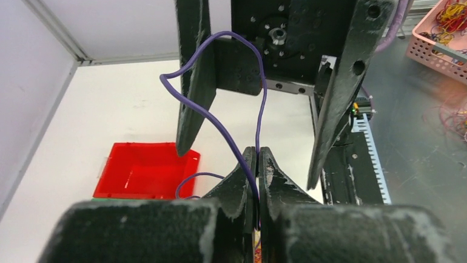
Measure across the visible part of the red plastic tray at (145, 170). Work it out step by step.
True span ≈ 18.5 cm
Opposite edges: (103, 170), (196, 170)
Span in pixels = 196 − 103 = 93 px
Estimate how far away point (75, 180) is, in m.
0.608
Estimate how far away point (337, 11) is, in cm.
16.8
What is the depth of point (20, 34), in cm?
67.0
